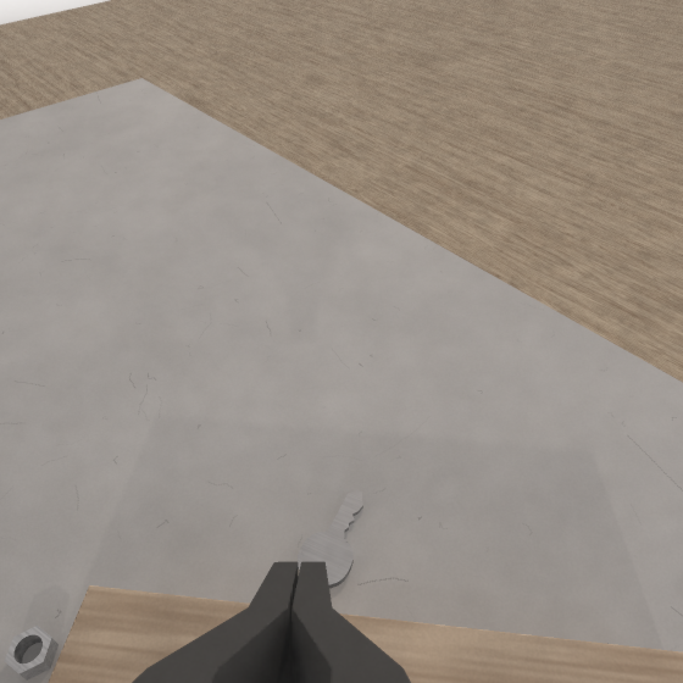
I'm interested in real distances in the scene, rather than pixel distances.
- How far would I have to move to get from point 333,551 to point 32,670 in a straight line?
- 10.4cm
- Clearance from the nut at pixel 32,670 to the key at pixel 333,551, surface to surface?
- 8.4cm
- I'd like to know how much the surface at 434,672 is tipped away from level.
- 0°
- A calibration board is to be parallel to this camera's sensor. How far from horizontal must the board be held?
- 46°
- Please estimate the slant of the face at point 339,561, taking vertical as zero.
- 90°
